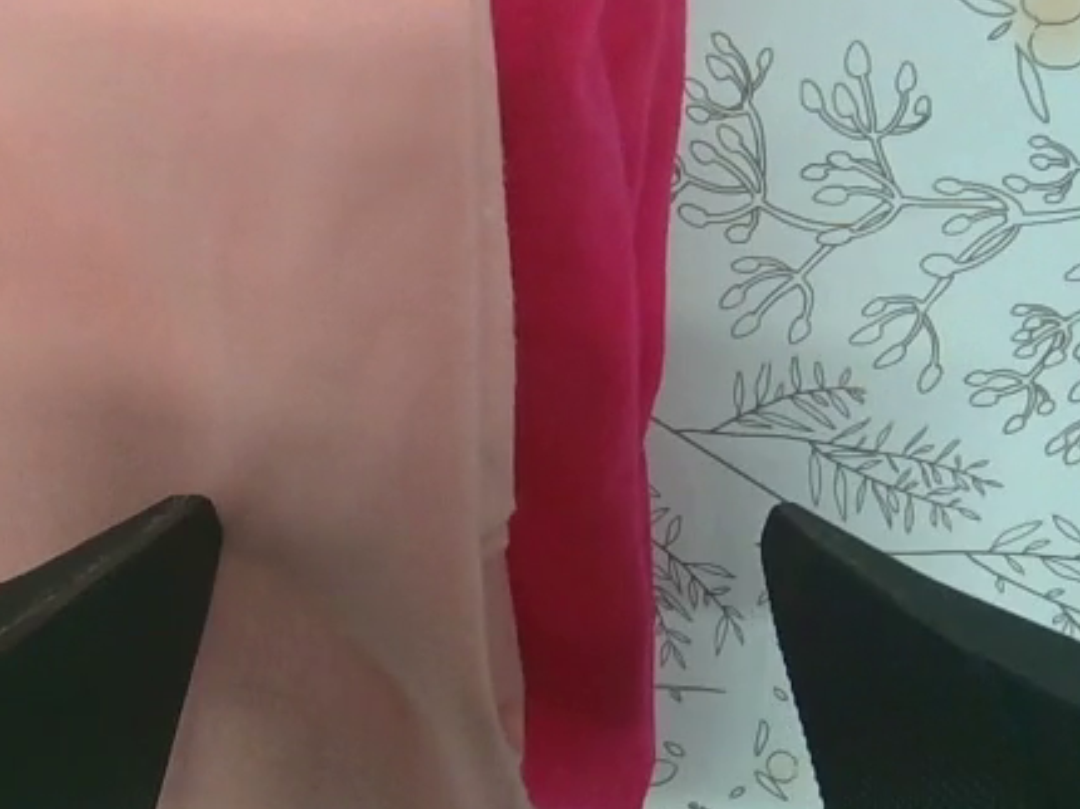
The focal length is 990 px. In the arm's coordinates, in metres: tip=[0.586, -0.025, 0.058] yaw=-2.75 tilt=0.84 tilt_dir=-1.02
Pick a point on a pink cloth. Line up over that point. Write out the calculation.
Pink cloth: at (104, 204)
Spot straight below the gripper: (481, 522)
Offset right in the picture ≈ -0.059 m
Offset up in the picture ≈ 0.048 m
Picture right, in the arm's axes = (cos(yaw), sin(yaw)) = (cos(-2.75), sin(-2.75)) = (-0.924, -0.382)
Picture up, in the arm's axes = (-sin(yaw), cos(yaw)) = (0.382, -0.924)
Move = offset right × picture right + offset up × picture up = -0.059 × (-0.924, -0.382) + 0.048 × (0.382, -0.924) = (0.073, -0.022) m
Target = tip + move = (0.586, -0.025) + (0.073, -0.022) = (0.659, -0.047) m
Length of the move = √(0.073² + (-0.022)²) = 0.076 m
Lined up before the move (within 0.02 m)? 0.076 ≥ 0.02, so no
